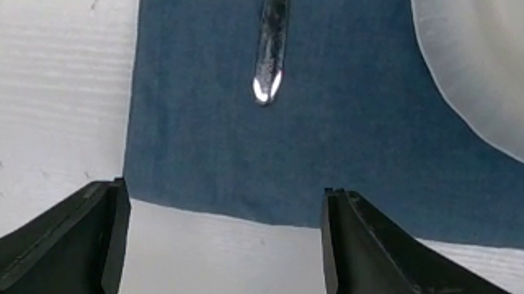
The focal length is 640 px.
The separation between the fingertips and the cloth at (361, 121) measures 22 cm.
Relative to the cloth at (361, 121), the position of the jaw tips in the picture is lower.
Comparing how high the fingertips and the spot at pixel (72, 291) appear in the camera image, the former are higher.
